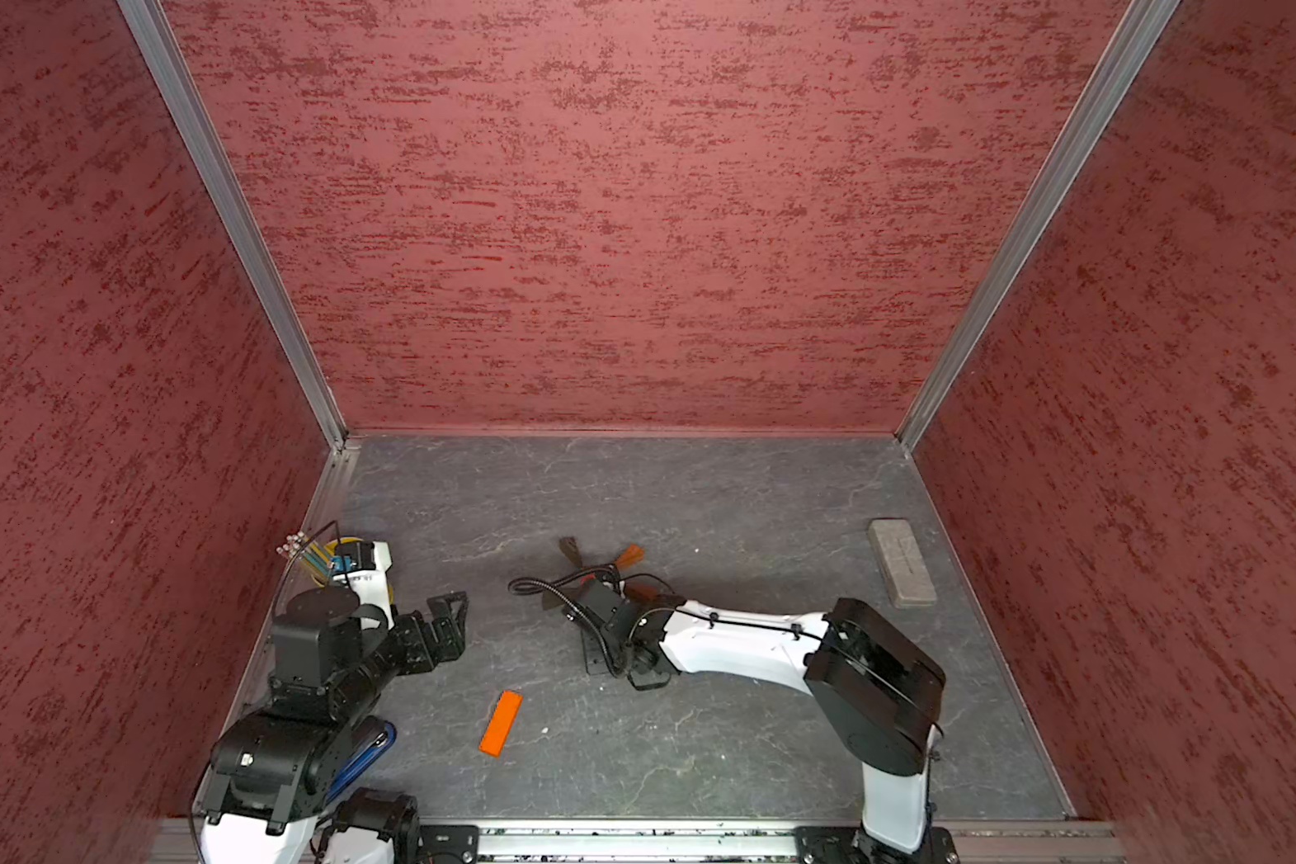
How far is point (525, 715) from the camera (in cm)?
87.2
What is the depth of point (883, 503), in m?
1.132
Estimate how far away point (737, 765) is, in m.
0.834
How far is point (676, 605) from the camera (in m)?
0.661
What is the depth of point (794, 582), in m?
1.020
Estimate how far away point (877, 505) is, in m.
1.129
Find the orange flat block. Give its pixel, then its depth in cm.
(506, 709), 87.2 cm
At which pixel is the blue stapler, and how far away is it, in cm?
(349, 776), 80.7 cm
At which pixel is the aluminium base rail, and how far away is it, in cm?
(509, 855), 76.8 cm
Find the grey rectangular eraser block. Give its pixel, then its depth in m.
(893, 539), 1.037 m
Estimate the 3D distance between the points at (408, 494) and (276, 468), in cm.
22.8
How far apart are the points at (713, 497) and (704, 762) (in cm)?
48.1
